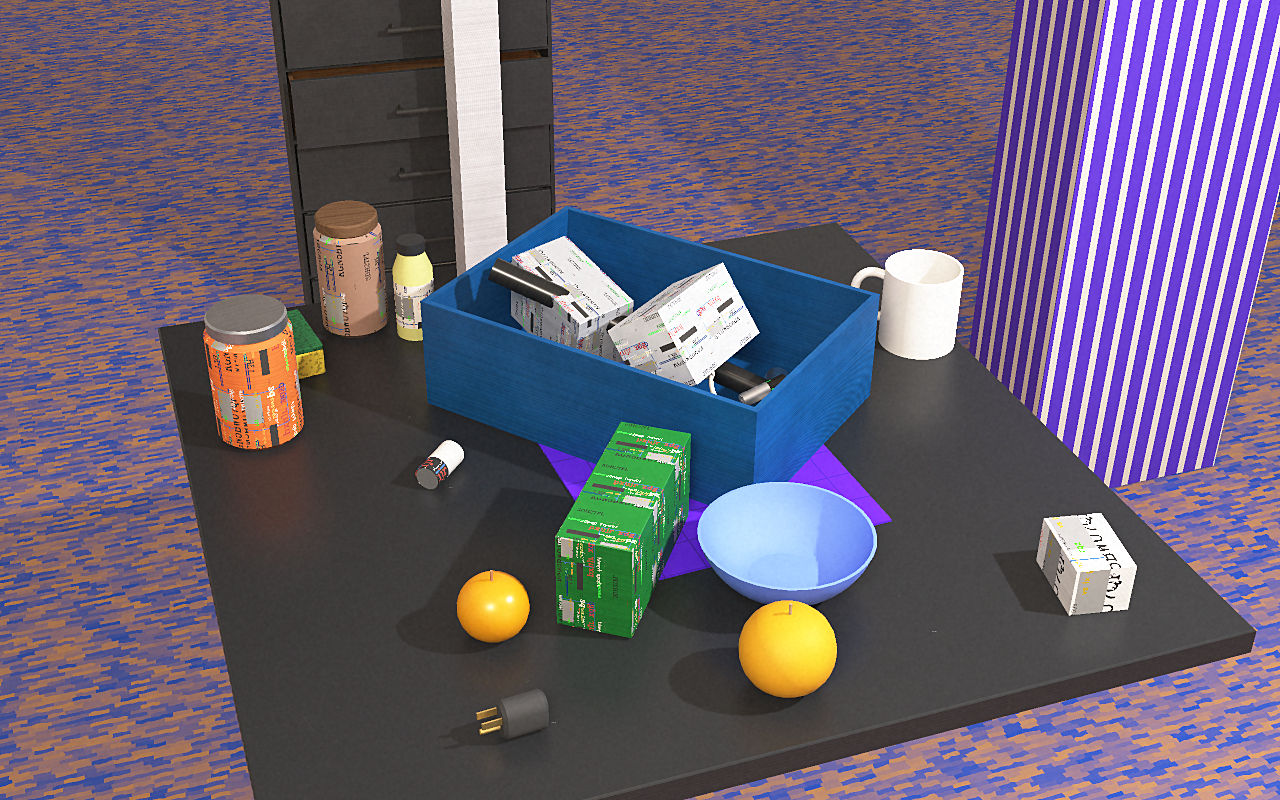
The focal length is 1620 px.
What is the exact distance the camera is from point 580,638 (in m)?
1.37

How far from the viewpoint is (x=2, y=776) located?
7.525 ft

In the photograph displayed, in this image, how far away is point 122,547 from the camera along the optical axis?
2.74 m

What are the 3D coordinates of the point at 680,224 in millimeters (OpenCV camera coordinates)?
(95, -412, 3803)

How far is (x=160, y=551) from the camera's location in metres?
2.73

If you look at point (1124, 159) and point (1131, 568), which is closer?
point (1131, 568)

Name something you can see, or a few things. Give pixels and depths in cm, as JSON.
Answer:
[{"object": "mug", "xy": [917, 306], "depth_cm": 172.7}, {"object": "bowl", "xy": [786, 542], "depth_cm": 146.6}]

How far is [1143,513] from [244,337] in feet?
6.04

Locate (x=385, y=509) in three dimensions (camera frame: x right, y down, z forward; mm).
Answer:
(-239, 103, 1520)

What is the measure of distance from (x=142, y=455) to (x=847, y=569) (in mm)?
1904

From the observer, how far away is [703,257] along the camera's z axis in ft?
5.64

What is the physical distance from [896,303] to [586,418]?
1.286 feet

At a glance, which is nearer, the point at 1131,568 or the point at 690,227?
the point at 1131,568

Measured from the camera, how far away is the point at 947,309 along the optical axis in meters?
1.74

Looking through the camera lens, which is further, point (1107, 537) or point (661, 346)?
point (661, 346)

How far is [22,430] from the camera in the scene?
304.2 cm

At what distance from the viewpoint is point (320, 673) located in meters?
1.33

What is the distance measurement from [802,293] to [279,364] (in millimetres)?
533
